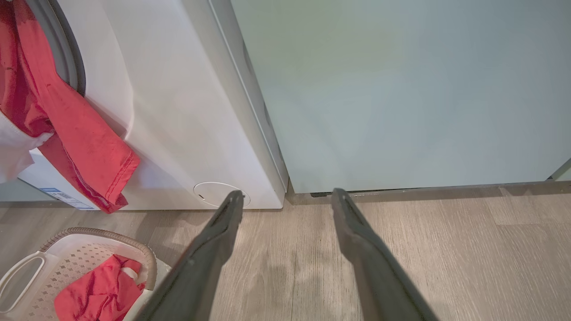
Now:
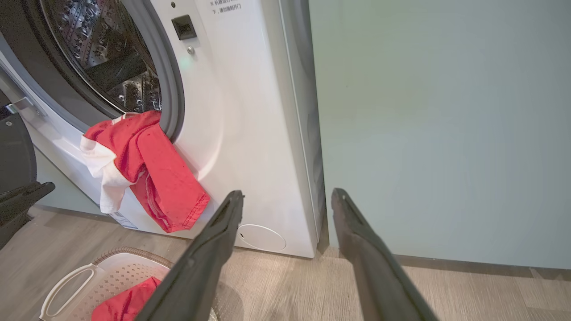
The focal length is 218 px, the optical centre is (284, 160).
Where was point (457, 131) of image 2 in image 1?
[416, 20]
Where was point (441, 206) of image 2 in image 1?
[405, 128]
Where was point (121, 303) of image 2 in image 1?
[84, 286]
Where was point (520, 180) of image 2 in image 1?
[492, 82]
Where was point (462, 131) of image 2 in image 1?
[422, 19]
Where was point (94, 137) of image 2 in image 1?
out of view
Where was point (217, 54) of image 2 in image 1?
out of view
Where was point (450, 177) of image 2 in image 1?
[412, 89]
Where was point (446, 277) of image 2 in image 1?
[416, 207]
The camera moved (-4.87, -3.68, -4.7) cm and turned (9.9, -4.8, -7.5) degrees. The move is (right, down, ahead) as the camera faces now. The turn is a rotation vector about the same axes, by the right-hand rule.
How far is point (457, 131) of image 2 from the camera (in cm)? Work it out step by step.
Match in image 1: (416, 20)
Lens distortion: small
Without the rotation = (416, 20) rotated by (-9.9, 4.8, 7.5) degrees = (444, 80)
Disparity in y = 80 - 131 = -51 px
Pixels from centre = 80 - 160 = -80 px
Depth = (focal length · move down - pixels from centre · move ahead) / disparity = (218 · (-3.68) - (-80) · (-4.7)) / (-51) = (-802.24 - 376) / (-51) = -1178.24 / (-51) = 23.1 cm
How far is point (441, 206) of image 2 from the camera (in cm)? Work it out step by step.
Match in image 1: (405, 128)
Lens distortion: small
Without the rotation = (405, 128) rotated by (-9.9, 4.8, 7.5) degrees = (430, 183)
Disparity in y = 183 - 206 = -23 px
Pixels from centre = 183 - 160 = 23 px
Depth = (focal length · move down - pixels from centre · move ahead) / disparity = (218 · (-3.68) - 23 · (-4.7)) / (-23) = (-802.24 - (-108.1)) / (-23) = -694.14 / (-23) = 30.2 cm
